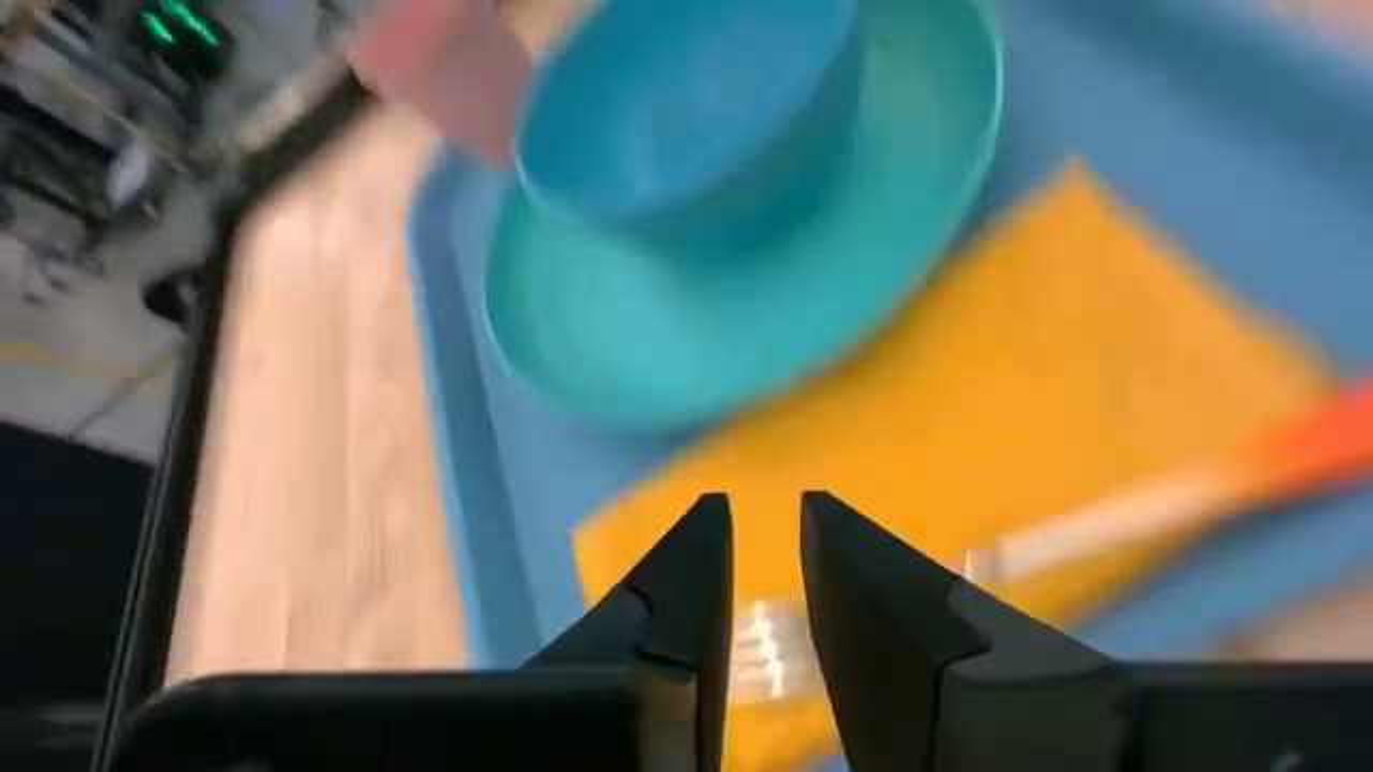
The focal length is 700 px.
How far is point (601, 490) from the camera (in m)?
0.302
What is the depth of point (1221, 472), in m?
0.180
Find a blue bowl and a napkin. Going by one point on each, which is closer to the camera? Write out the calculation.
Blue bowl: at (687, 108), depth ≈ 32.4 cm
Napkin: at (968, 429), depth ≈ 22.5 cm
Depths: 22.5 < 32.4
Closer to the camera: napkin
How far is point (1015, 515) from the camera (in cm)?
20.5
